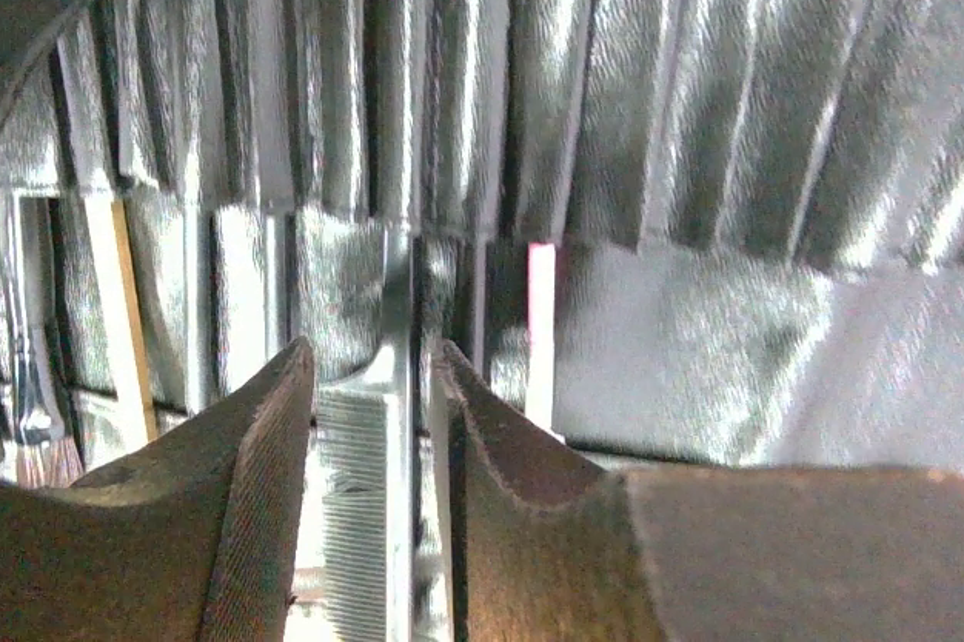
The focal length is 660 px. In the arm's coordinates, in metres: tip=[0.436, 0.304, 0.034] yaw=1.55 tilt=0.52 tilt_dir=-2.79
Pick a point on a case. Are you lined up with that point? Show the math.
Case: pixel (709, 88)
Going straight down, the gripper lands at: (379, 345)
Offset right in the image ≈ 0.062 m
Offset up in the image ≈ 0.060 m
Image right, in the arm's axes = (cos(yaw), sin(yaw)) = (cos(1.55), sin(1.55)) = (0.021, 1.000)
Image up, in the arm's axes = (-sin(yaw), cos(yaw)) = (-1.000, 0.021)
Move = offset right * image right + offset up * image up = 0.062 * (0.021, 1.000) + 0.060 * (-1.000, 0.021) = (-0.059, 0.063) m
Goal = tip + move = (0.436, 0.304) + (-0.059, 0.063) = (0.377, 0.367) m
Distance to move = sqrt((-0.059)^2 + 0.063^2) = 0.086 m
Lined up (within 0.02 m)? 0.086 >= 0.02, so no
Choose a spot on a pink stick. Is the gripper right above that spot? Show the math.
Pink stick: pixel (541, 311)
Going straight down, the gripper lands at: (379, 345)
Offset right in the image ≈ 0.036 m
Offset up in the image ≈ 0.012 m
Image right, in the arm's axes = (cos(yaw), sin(yaw)) = (cos(1.55), sin(1.55)) = (0.021, 1.000)
Image up, in the arm's axes = (-sin(yaw), cos(yaw)) = (-1.000, 0.021)
Move = offset right * image right + offset up * image up = 0.036 * (0.021, 1.000) + 0.012 * (-1.000, 0.021) = (-0.011, 0.036) m
Goal = tip + move = (0.436, 0.304) + (-0.011, 0.036) = (0.425, 0.340) m
Distance to move = sqrt((-0.011)^2 + 0.036^2) = 0.038 m
Lined up (within 0.02 m)? 0.038 >= 0.02, so no
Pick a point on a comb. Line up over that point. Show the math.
Comb: pixel (358, 519)
Going straight down, the gripper lands at: (379, 345)
Offset right in the image ≈ -0.007 m
Offset up in the image ≈ -0.053 m
Image right, in the arm's axes = (cos(yaw), sin(yaw)) = (cos(1.55), sin(1.55)) = (0.021, 1.000)
Image up, in the arm's axes = (-sin(yaw), cos(yaw)) = (-1.000, 0.021)
Move = offset right * image right + offset up * image up = -0.007 * (0.021, 1.000) + (-0.053) * (-1.000, 0.021) = (0.053, -0.008) m
Goal = tip + move = (0.436, 0.304) + (0.053, -0.008) = (0.489, 0.296) m
Distance to move = sqrt(0.053^2 + (-0.008)^2) = 0.054 m
Already lined up (within 0.02 m)? 0.054 >= 0.02, so no
